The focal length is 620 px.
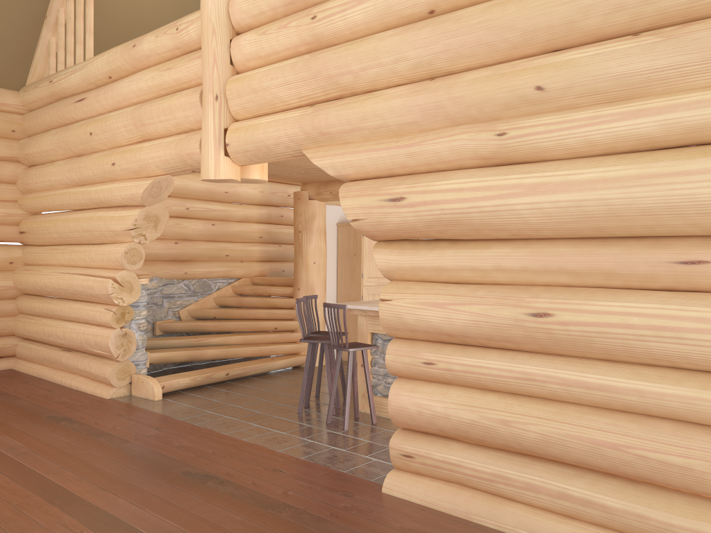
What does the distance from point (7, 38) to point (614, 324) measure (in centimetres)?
945

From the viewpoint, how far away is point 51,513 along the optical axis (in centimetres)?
431

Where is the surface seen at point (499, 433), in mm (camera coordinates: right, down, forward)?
(973, 1128, 4159)

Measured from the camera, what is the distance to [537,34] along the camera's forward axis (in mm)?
4055

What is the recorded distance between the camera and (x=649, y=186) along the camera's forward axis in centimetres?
351

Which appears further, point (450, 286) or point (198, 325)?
point (198, 325)

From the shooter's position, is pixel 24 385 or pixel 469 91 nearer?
pixel 469 91

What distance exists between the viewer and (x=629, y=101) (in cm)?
371

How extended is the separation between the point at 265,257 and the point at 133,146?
4.09 m

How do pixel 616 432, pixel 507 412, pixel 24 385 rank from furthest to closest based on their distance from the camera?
pixel 24 385, pixel 507 412, pixel 616 432

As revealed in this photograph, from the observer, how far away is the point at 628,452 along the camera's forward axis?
142 inches

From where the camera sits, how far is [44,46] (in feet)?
30.9

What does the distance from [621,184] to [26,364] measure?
9117mm

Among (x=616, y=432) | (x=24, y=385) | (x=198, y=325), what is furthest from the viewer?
(x=198, y=325)

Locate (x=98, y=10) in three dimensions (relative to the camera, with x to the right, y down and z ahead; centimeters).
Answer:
(-402, -402, 965)

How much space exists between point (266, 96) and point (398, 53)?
1586 millimetres

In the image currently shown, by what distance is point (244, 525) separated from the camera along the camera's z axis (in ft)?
13.6

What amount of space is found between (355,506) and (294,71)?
3.68 m

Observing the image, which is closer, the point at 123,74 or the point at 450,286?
the point at 450,286

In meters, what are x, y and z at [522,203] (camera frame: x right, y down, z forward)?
(1.09, -0.41, 4.01)

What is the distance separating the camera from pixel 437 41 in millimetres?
4517

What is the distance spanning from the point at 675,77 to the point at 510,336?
1848 mm

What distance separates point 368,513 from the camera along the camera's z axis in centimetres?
435
